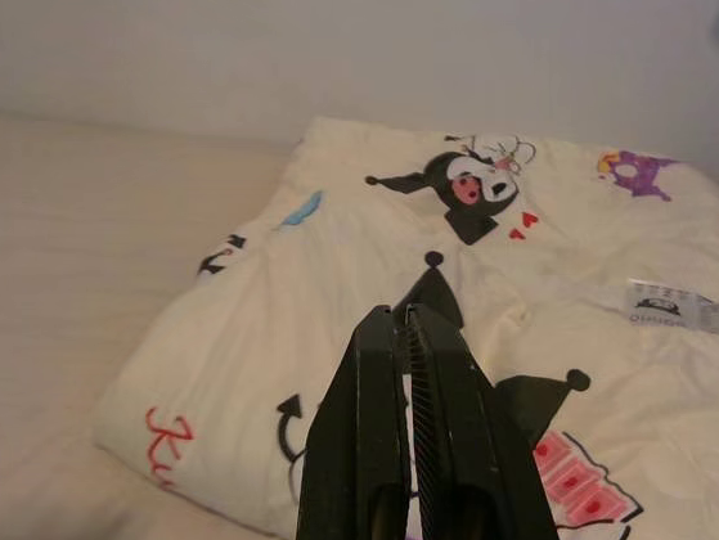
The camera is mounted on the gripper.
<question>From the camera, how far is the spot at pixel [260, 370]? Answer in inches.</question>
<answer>The spot at pixel [260, 370] appears at a camera distance of 15.7 inches.</answer>
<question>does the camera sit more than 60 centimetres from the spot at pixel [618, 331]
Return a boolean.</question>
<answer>false</answer>
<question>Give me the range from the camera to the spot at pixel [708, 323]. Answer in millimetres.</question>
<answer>The distance from the camera to the spot at pixel [708, 323] is 471 millimetres.</answer>
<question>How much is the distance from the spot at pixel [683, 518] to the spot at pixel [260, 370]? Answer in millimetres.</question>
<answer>Going straight from the spot at pixel [683, 518] to the spot at pixel [260, 370] covers 295 millimetres.</answer>
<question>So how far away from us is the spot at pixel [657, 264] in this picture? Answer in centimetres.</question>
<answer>The z-distance from the camera to the spot at pixel [657, 264] is 58.9 centimetres.</answer>
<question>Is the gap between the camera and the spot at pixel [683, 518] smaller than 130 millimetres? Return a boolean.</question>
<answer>false</answer>
